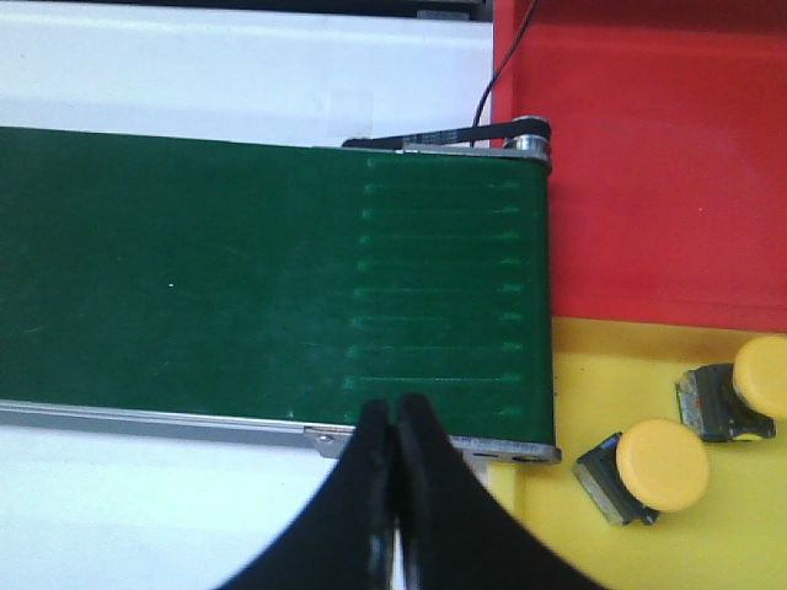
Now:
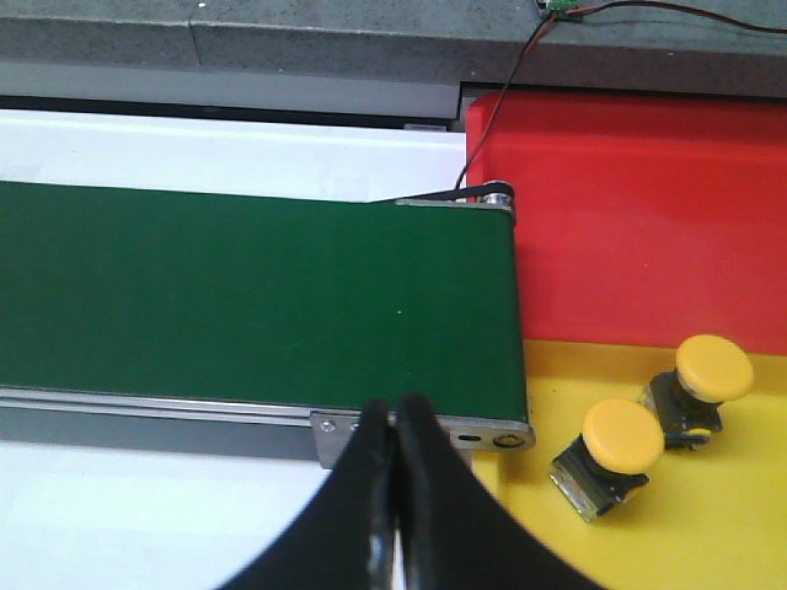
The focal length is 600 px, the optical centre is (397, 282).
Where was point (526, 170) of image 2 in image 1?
[566, 77]
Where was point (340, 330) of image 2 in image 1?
[337, 323]
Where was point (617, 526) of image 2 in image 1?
[644, 528]
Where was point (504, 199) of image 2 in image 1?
[538, 143]
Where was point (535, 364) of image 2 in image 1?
[562, 339]
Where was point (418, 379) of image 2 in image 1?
[428, 388]
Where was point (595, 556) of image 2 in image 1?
[617, 560]
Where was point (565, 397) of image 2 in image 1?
[594, 378]
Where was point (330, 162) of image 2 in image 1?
[327, 68]
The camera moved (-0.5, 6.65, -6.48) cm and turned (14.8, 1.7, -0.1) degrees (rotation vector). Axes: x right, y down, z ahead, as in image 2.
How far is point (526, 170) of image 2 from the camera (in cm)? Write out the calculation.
Same point in image 1: (566, 77)
Lens distortion: small
Corrected for the turn = (566, 77) rotated by (-14.8, -1.7, 0.1) degrees = (539, 241)
Parallax in y = 241 - 170 = 71 px
Pixels from centre = 241 - 282 = -41 px
Depth = (focal length * move down - pixels from centre * move ahead) / parallax = (600 * 6.65 - (-41) * (-6.48)) / 71 = (3990 - 265.68) / 71 = 3724.32 / 71 = 52.5 cm
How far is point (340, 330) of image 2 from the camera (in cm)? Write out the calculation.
Same point in image 1: (337, 323)
Lens distortion: small
Corrected for the turn = (337, 323) rotated by (-14.8, -1.7, 0.1) degrees = (315, 486)
Parallax in y = 486 - 330 = 156 px
Pixels from centre = 486 - 282 = 204 px
Depth = (focal length * move down - pixels from centre * move ahead) / parallax = (600 * 6.65 - 204 * (-6.48)) / 156 = (3990 - (-1321.92)) / 156 = 5311.92 / 156 = 34.1 cm
